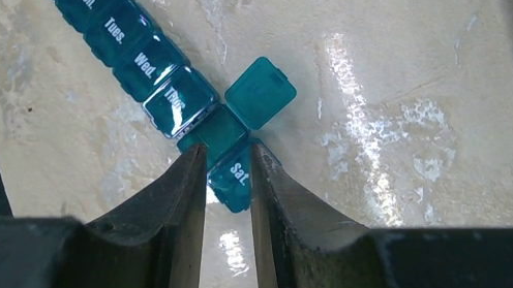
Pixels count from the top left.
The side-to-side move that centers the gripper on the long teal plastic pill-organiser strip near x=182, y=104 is 2.7 centimetres to the left.
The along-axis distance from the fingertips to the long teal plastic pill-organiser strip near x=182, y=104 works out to 6.9 centimetres.
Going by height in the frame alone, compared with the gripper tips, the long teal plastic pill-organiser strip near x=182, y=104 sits higher.
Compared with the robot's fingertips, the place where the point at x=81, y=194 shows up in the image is lower.
